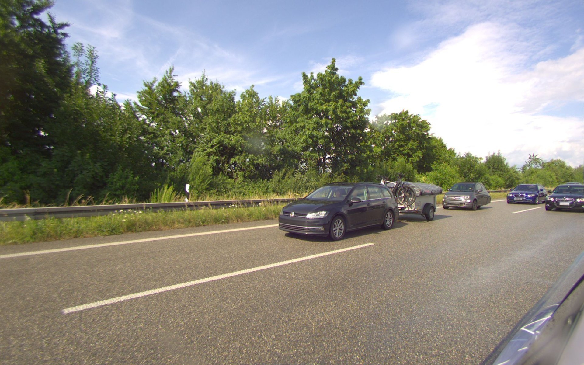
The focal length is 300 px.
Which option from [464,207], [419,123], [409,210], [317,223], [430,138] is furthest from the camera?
[430,138]

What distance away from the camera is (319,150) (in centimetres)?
1893

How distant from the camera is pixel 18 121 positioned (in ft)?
37.9

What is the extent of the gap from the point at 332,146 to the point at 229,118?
8.45 metres

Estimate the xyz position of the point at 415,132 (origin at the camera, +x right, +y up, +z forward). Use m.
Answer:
(14.16, 5.00, 33.54)

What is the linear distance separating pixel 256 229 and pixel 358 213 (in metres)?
3.09

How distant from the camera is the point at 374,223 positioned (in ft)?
28.8

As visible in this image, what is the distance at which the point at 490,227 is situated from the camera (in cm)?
956

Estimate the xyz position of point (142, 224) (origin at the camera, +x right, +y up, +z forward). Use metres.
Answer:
(-4.32, -1.30, 8.95)

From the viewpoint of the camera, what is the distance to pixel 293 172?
20.2 metres

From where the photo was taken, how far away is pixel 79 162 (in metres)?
10.5

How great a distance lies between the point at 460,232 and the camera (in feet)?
28.3

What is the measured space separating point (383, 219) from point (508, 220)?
5.77m

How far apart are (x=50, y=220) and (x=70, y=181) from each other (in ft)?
10.6

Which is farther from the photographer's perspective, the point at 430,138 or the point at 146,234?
the point at 430,138

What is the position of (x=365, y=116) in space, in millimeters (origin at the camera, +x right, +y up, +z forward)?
(5274, 4100, 20568)

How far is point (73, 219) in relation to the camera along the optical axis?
8.42 m

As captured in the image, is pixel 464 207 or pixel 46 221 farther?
pixel 464 207

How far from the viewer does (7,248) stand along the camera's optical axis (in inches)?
258

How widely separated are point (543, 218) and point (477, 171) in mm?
25219

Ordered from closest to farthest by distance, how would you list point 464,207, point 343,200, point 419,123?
1. point 343,200
2. point 464,207
3. point 419,123

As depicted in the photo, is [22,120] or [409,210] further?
[22,120]

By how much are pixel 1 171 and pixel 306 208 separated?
369 inches
